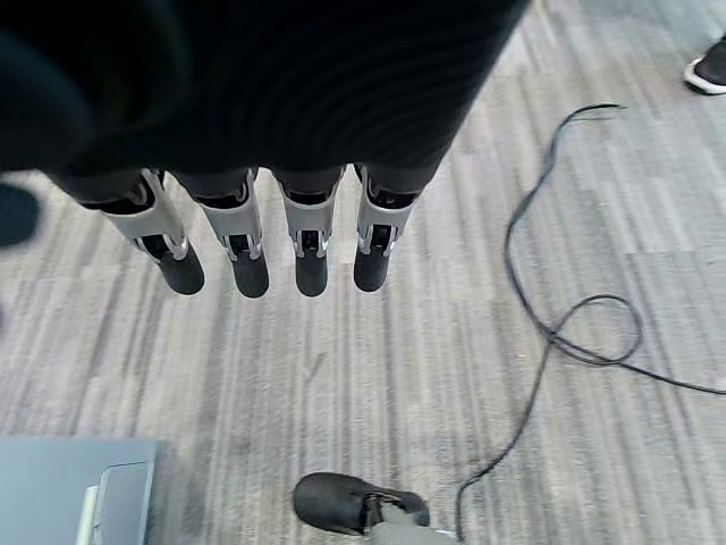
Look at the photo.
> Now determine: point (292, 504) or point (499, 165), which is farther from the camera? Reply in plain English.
Of point (292, 504) and point (499, 165), the one sitting further away is point (499, 165).
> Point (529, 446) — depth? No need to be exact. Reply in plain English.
Point (529, 446) lies at roughly 518 mm from the camera.
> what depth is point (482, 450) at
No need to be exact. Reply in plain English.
Measured from the camera, point (482, 450) is 521 mm away.
